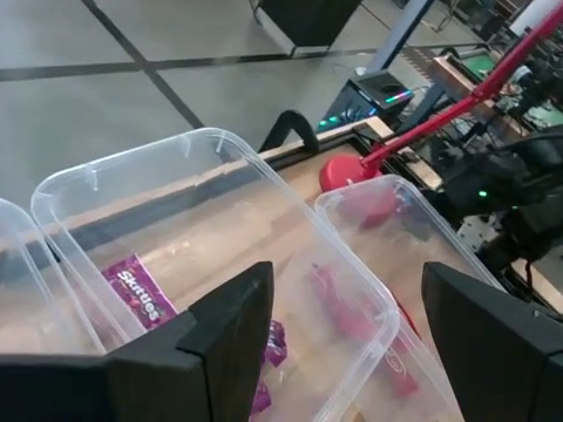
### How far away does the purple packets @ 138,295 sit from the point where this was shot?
40.2 centimetres

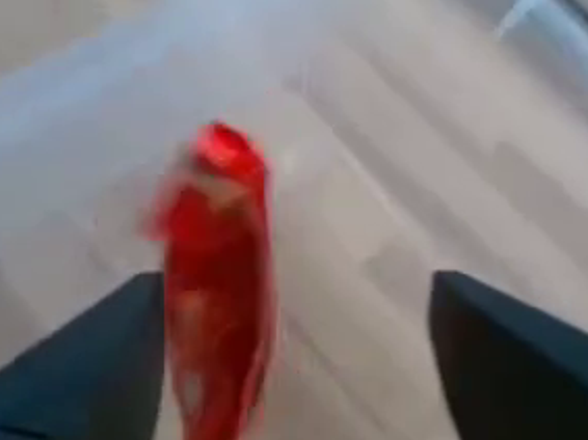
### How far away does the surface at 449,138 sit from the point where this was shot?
37.5 centimetres

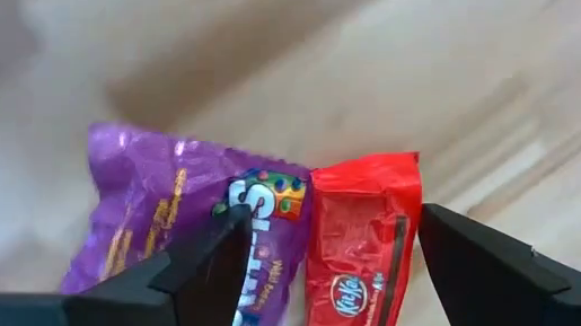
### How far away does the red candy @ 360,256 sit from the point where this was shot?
10.4 centimetres

